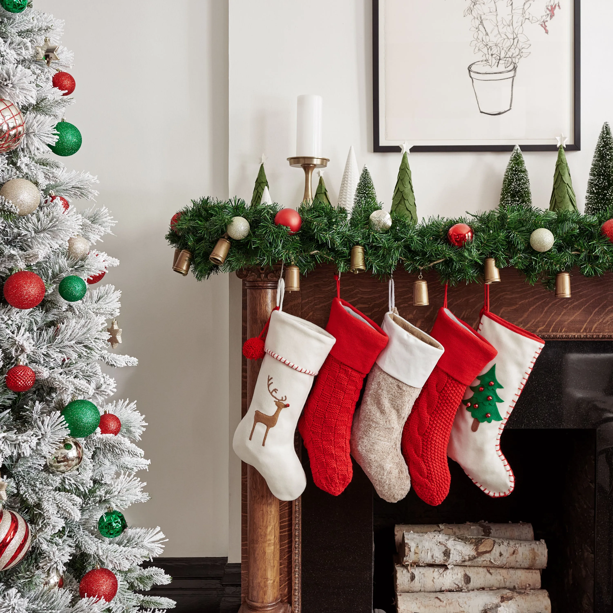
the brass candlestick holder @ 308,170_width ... 0.10 m
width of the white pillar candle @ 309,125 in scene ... 0.06 m
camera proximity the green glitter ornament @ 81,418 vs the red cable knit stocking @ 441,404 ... the green glitter ornament
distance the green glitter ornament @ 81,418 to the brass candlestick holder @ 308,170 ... 0.87 m
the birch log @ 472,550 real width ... 0.08 m
